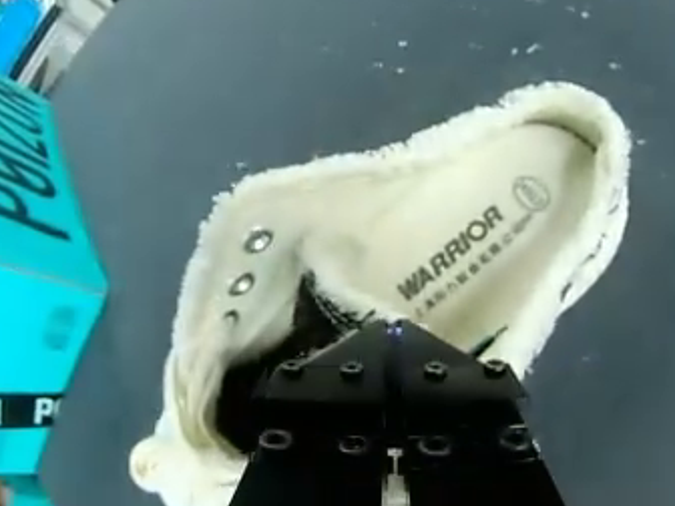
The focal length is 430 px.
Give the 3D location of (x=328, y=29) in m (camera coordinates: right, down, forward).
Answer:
(-0.009, -0.147, 0.254)

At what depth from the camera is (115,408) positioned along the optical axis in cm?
27.8

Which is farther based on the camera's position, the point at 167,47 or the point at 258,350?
the point at 167,47

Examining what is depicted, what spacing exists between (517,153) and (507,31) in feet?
0.312

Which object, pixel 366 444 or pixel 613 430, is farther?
pixel 613 430

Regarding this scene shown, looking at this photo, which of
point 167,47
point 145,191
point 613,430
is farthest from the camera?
point 167,47

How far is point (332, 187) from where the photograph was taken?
0.127 m

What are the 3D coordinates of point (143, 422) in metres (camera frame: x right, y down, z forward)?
(-0.137, 0.124, 0.261)

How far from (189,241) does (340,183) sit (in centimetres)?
17.4

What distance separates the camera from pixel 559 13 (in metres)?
0.180

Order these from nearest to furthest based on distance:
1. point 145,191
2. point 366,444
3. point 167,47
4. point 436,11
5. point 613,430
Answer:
point 366,444
point 613,430
point 436,11
point 145,191
point 167,47

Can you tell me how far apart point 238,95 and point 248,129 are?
0.035 m

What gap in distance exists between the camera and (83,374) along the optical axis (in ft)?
1.004

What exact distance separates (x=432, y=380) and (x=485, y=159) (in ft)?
0.317

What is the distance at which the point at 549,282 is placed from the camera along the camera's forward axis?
0.360 feet

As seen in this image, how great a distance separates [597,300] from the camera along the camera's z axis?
0.153 metres

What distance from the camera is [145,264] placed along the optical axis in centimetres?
28.8

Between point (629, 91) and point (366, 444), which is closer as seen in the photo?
point (366, 444)

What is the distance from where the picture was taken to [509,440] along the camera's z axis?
72mm

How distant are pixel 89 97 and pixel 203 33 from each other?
0.196m

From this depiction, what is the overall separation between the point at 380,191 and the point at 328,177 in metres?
0.026

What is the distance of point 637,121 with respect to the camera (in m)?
0.154

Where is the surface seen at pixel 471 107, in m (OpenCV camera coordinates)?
(0.067, -0.072, 0.196)
